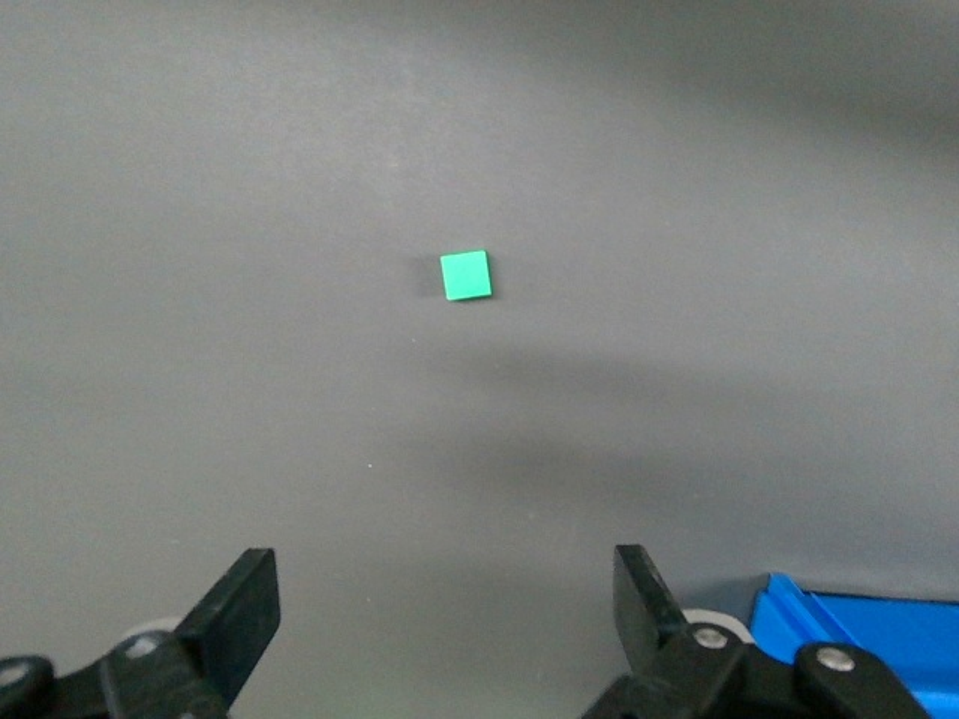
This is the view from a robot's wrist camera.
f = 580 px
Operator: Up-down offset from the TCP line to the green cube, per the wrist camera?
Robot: up 4.5 inches
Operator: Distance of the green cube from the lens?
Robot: 18.8 inches
